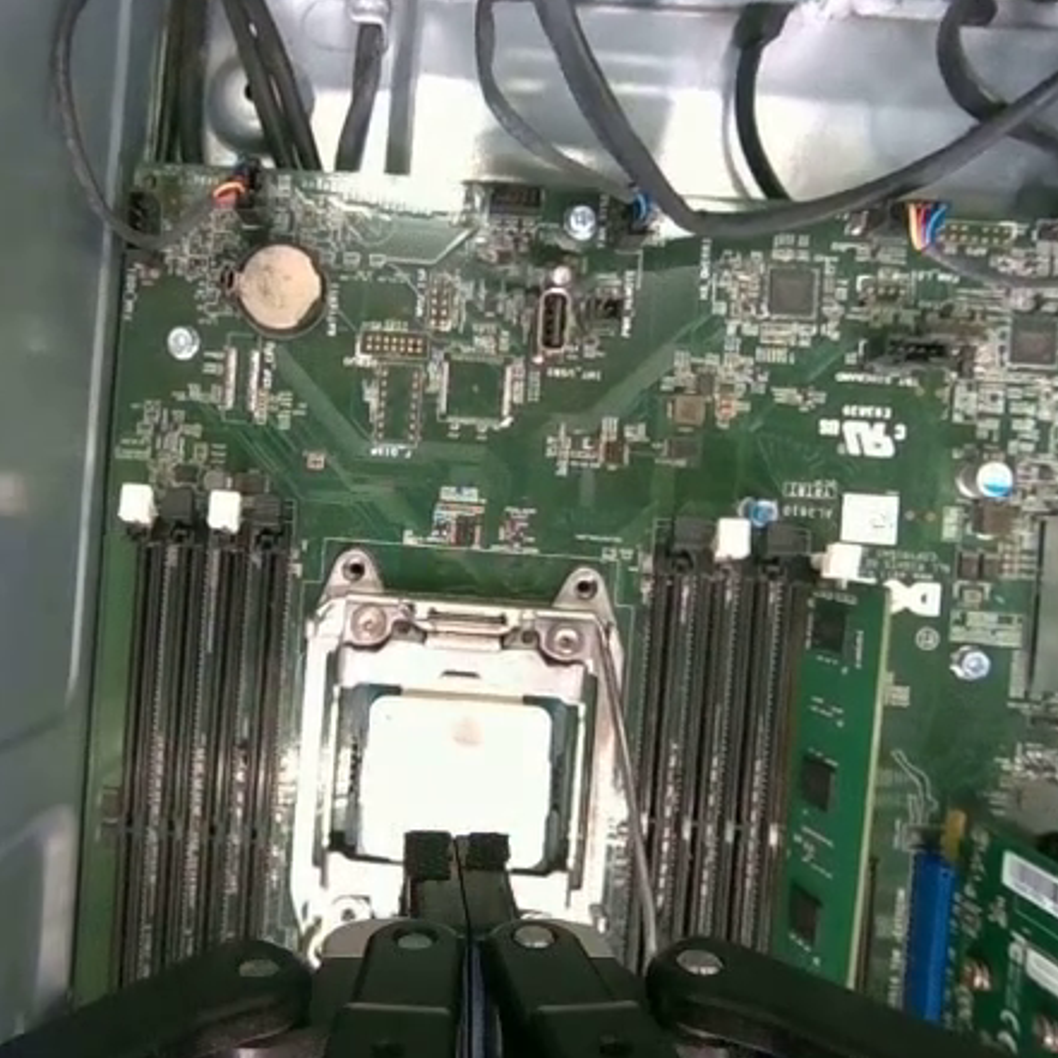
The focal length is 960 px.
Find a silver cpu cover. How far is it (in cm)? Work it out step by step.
Position in the image: (452, 713)
Edges: (300, 743), (614, 759)
Span in the image = √((614 - 300)² + (759 - 743)²) = 314 px
True span ≈ 7.5 cm
Distance = focal length × true span / span in the image = 960 × 7.5 / 314 = 22.9 cm
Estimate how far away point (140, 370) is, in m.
0.23
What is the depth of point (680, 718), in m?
0.23
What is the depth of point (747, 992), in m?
0.10
